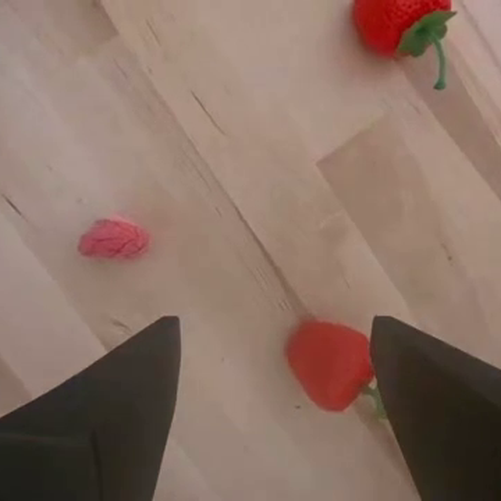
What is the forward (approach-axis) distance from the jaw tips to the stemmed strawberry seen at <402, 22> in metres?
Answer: 0.131 m.
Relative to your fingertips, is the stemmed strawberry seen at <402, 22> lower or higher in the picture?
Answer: Higher.
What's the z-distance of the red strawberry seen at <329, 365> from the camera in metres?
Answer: 0.211 m.
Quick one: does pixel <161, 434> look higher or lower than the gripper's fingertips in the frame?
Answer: Lower.
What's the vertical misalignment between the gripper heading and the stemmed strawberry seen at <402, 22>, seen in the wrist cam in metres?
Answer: Up: 0.083 m.
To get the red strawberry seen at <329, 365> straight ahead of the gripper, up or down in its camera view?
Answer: Down.
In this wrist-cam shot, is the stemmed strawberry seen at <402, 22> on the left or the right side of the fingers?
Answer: Right.
